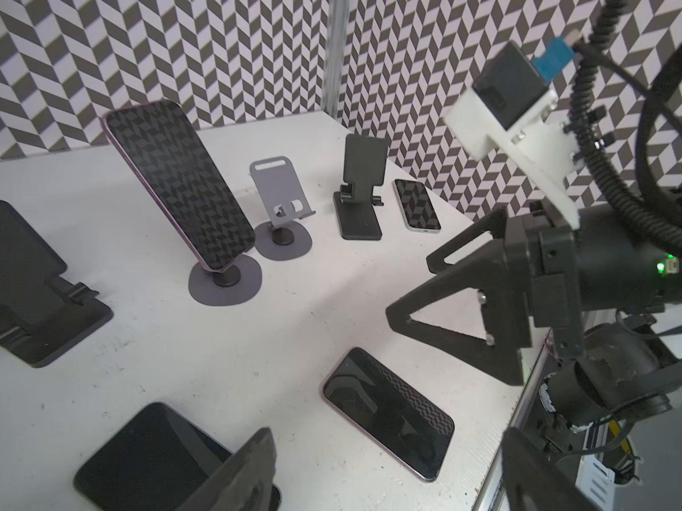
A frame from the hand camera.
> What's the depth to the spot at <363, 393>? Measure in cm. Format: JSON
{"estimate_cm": 31.3}
